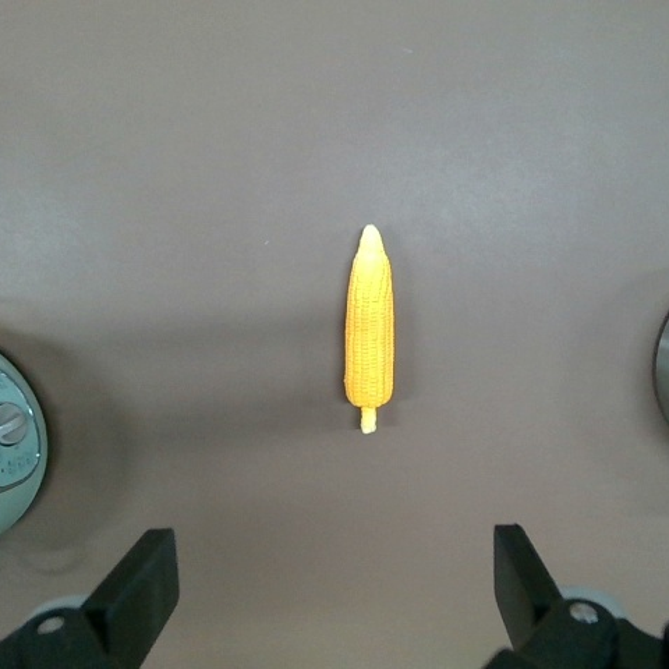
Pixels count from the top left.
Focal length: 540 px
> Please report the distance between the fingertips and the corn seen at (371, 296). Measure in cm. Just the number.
36.2
